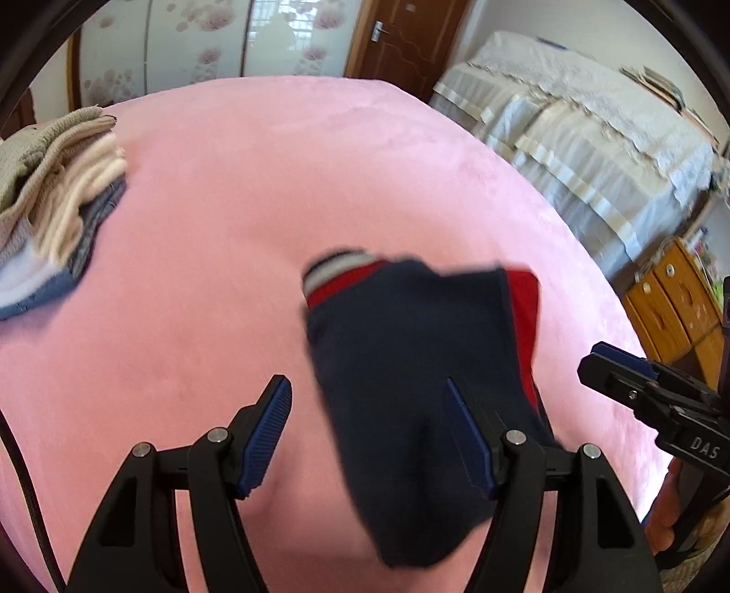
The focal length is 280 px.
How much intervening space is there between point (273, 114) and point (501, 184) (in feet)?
1.775

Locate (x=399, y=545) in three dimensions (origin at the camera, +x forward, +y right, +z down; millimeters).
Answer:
(126, 23, 146)

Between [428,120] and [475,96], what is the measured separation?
2.898ft

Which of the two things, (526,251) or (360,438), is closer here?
(360,438)

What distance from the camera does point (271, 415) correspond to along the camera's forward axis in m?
0.090

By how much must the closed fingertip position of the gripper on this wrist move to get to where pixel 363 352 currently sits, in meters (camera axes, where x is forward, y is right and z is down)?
(0.030, 0.000, -0.010)

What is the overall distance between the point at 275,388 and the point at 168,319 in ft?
0.548

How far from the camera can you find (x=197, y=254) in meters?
0.248

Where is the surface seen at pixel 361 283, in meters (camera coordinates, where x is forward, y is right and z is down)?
(0.173, -0.001, -0.016)

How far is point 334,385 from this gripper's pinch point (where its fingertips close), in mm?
48

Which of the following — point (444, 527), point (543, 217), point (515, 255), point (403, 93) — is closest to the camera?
point (444, 527)

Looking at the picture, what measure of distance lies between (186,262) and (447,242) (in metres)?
0.299

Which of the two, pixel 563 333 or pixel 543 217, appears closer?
pixel 563 333

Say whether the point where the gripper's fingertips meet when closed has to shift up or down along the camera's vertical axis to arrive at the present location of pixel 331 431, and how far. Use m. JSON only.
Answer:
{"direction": "down", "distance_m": 0.049}

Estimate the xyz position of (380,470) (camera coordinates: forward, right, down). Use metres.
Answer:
(0.145, 0.010, 0.095)

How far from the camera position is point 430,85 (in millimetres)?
2088

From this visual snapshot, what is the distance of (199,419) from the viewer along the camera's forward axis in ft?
0.531

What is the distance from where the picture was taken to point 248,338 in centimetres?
20.7

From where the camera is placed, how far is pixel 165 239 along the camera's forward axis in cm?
25.1

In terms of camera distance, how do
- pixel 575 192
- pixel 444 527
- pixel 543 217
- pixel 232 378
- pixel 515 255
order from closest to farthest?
pixel 444 527 → pixel 232 378 → pixel 515 255 → pixel 543 217 → pixel 575 192

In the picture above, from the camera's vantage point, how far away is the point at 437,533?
0.400ft

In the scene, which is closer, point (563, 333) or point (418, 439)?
point (418, 439)

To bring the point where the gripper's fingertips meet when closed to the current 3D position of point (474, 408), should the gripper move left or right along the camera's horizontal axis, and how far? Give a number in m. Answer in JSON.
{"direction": "right", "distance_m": 0.039}

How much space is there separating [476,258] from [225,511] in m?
0.344

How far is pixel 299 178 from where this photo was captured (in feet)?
1.154

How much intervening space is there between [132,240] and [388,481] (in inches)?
14.05

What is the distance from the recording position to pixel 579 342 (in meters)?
0.285
